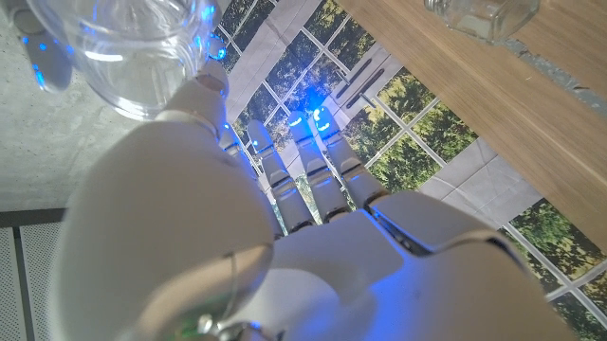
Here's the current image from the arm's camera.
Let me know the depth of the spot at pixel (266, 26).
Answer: The spot at pixel (266, 26) lies at roughly 30 inches from the camera.
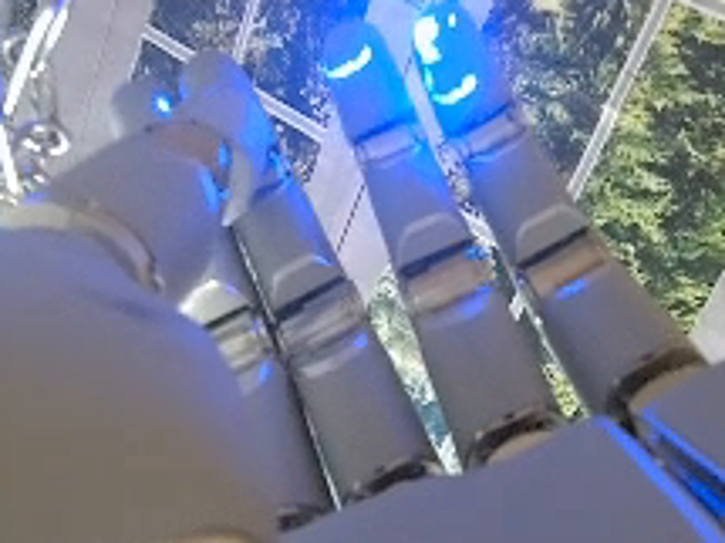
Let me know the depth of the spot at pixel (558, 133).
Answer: The spot at pixel (558, 133) lies at roughly 22 inches from the camera.
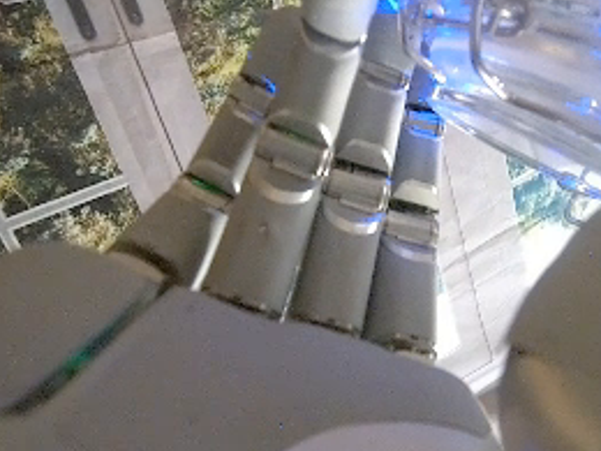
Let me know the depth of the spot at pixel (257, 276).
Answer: The spot at pixel (257, 276) lies at roughly 4 inches from the camera.
